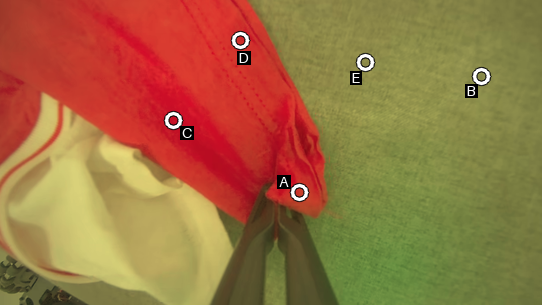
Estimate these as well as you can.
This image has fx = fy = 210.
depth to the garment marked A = 8 centimetres
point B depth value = 8 centimetres
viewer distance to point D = 8 centimetres
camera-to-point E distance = 8 centimetres
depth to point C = 9 centimetres
